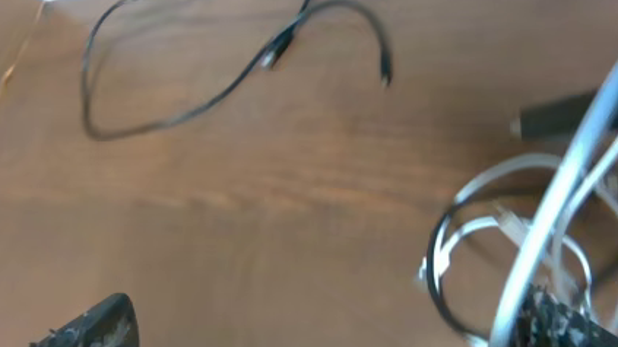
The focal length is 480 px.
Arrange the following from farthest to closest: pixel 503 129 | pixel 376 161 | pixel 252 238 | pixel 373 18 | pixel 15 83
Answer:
pixel 15 83, pixel 373 18, pixel 252 238, pixel 376 161, pixel 503 129

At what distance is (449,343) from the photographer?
302 mm

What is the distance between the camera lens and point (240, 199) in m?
0.43

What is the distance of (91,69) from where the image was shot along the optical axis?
0.64m

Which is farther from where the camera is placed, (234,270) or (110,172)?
(110,172)

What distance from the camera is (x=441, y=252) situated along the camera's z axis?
32.7 cm

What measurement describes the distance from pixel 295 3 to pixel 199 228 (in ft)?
0.84

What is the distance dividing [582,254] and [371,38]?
0.25 m

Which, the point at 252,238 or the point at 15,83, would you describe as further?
the point at 15,83

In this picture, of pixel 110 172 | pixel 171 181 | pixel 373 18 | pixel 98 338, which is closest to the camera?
pixel 98 338

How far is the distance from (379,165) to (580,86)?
0.500ft

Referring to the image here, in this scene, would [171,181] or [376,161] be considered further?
[171,181]

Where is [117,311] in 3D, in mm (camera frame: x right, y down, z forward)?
(-36, 26, 89)

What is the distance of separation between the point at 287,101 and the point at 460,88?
16.0cm

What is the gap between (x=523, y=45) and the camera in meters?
0.36

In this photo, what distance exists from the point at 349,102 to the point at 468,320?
20.3 cm

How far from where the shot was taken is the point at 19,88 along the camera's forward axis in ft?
2.34

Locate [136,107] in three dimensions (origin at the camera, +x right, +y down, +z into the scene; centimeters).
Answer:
(-20.3, -7.8, 55.6)

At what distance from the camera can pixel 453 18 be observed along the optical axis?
400 millimetres

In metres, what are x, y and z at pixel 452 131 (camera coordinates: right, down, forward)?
(0.109, -0.032, 0.360)

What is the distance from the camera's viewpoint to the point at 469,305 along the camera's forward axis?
305 mm

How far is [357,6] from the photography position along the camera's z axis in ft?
1.50

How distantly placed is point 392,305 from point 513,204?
0.11 m
